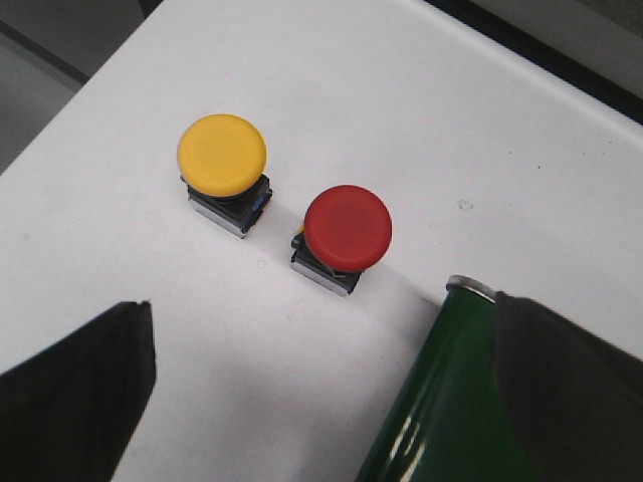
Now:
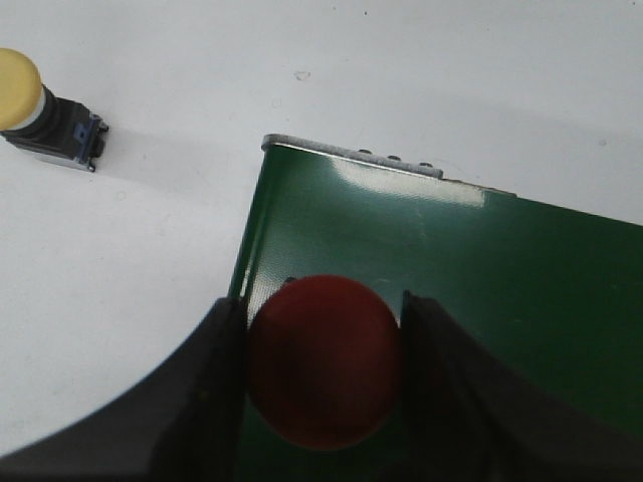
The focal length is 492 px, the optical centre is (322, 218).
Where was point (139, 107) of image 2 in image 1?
[300, 183]
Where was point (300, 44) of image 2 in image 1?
[470, 174]
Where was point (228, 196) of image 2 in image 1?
[362, 300]
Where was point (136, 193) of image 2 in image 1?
[273, 266]
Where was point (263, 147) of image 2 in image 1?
[448, 286]
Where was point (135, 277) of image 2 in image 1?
[247, 354]
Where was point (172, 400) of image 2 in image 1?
on the gripper
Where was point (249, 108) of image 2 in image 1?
[405, 220]
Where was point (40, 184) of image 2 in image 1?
[184, 226]
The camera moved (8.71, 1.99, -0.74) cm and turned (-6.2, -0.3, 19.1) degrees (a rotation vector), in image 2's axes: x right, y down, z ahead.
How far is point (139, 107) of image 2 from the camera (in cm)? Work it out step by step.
In image 1: (300, 183)
Lens distortion: small
With the camera's turn undone = (300, 183) rotated by (6.2, 0.3, -19.1) degrees = (283, 139)
Shift in x = 283 - 139 = 144 px
Pixels from centre = 283 - 322 = -39 px
Depth = (focal length · move right - pixels from centre · move ahead) / shift = (492 · 8.71 - (-39) · (-0.74)) / 144 = (4285.32 - 28.86) / 144 = 4256.46 / 144 = 29.6 cm
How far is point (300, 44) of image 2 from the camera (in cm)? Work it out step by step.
In image 1: (470, 174)
Lens distortion: small
With the camera's turn undone = (470, 174) rotated by (6.2, 0.3, -19.1) degrees = (444, 73)
Shift in x = 444 - 300 = 144 px
Pixels from centre = 444 - 322 = 122 px
Depth = (focal length · move right - pixels from centre · move ahead) / shift = (492 · 8.71 - 122 · (-0.74)) / 144 = (4285.32 - (-90.28)) / 144 = 4375.6 / 144 = 30.4 cm
